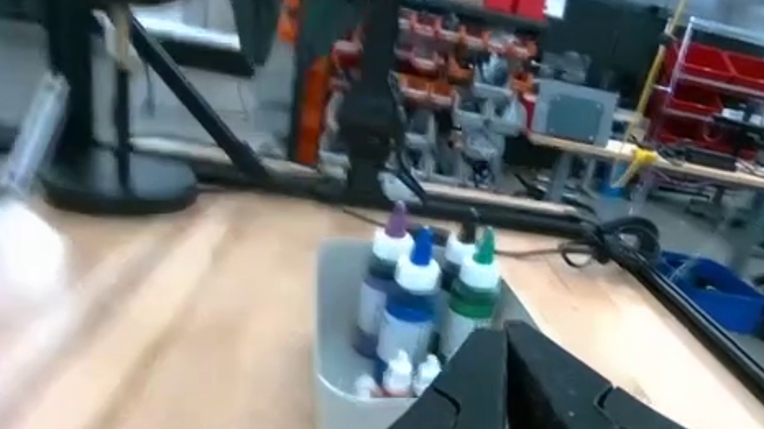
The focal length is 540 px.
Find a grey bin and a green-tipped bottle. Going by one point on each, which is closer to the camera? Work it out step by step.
Grey bin: at (355, 418), depth ≈ 24.7 cm
Green-tipped bottle: at (475, 286), depth ≈ 36.5 cm
Depths: 24.7 < 36.5
Closer to the camera: grey bin
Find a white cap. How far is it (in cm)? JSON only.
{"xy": [400, 369], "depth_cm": 33.7}
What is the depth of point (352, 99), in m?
0.67
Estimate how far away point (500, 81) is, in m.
2.16
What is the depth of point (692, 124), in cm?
361.2
